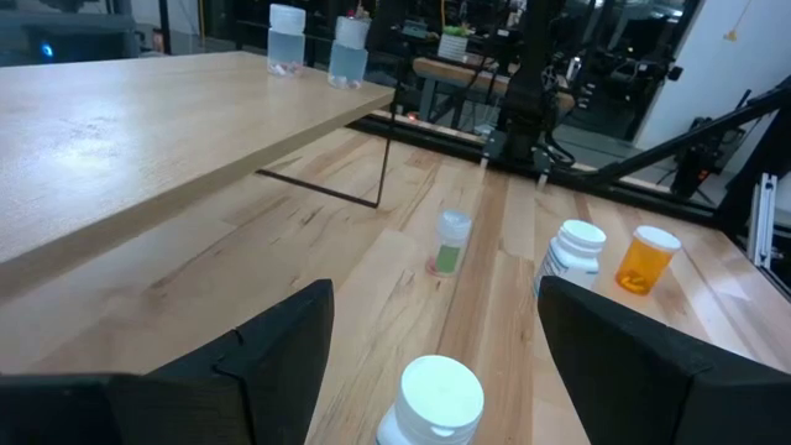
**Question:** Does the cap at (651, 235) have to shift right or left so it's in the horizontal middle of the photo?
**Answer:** left

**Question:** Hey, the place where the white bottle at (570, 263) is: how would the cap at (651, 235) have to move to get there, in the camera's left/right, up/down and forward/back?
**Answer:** 12 cm left; 2 cm down; 7 cm back

